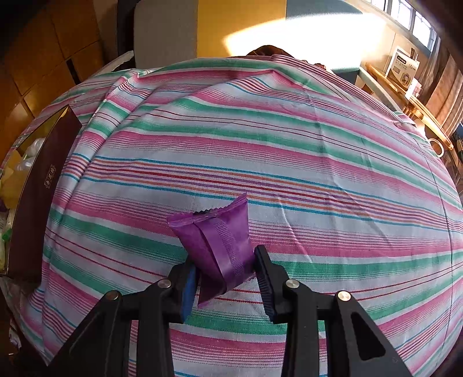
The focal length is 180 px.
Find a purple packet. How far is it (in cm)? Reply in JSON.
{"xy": [219, 235], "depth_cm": 9.7}
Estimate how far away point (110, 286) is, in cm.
10.9
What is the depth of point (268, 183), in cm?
15.8
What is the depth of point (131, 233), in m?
0.13
